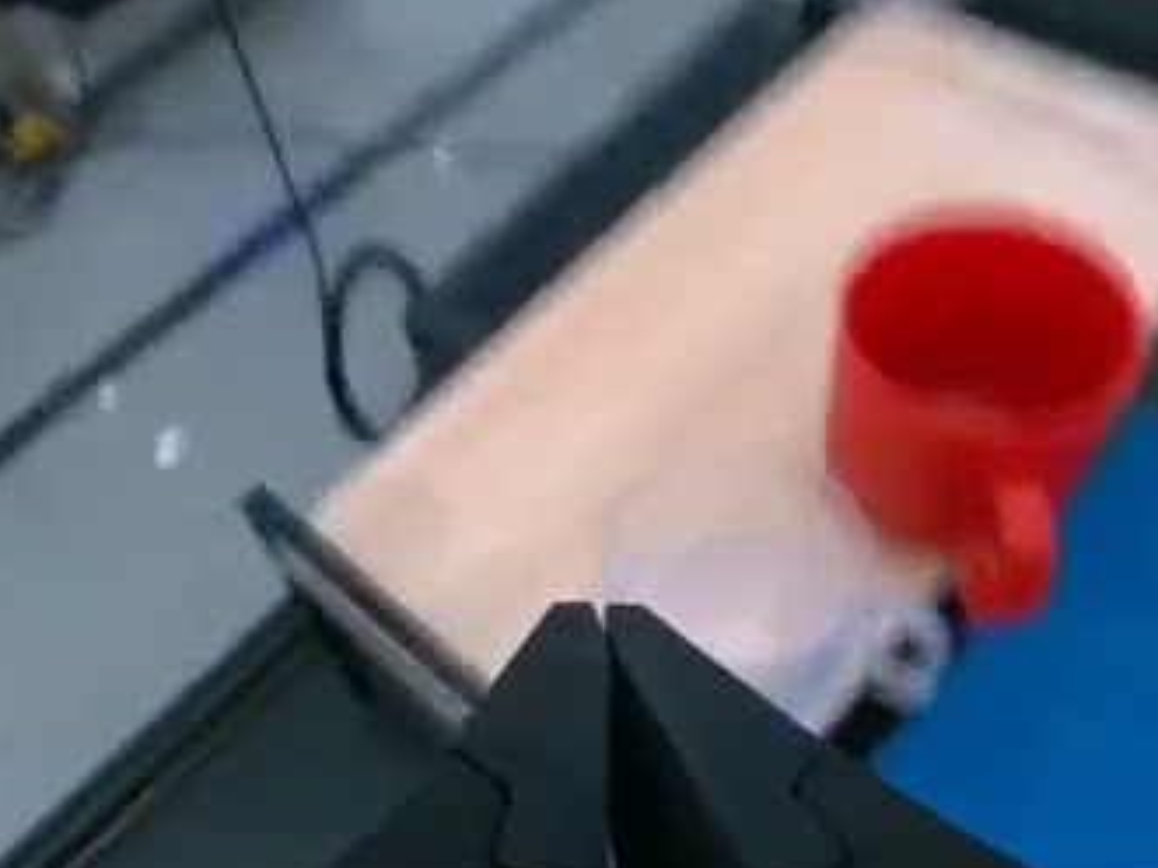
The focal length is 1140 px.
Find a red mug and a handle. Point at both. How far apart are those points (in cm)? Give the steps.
Red mug: at (991, 309), depth ≈ 37.2 cm
Handle: at (1005, 572), depth ≈ 31.9 cm
Offset in the image plane ≈ 8.4 cm
Depth offset = 37.2 − 31.9 = 5.3 cm
Total distance = √(offset in the image plane² + depth offset²) = √(8.4² + 5.3²) = 9.9 cm
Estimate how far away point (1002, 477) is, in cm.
32.2
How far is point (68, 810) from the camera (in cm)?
53.4
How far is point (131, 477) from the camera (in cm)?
171.6
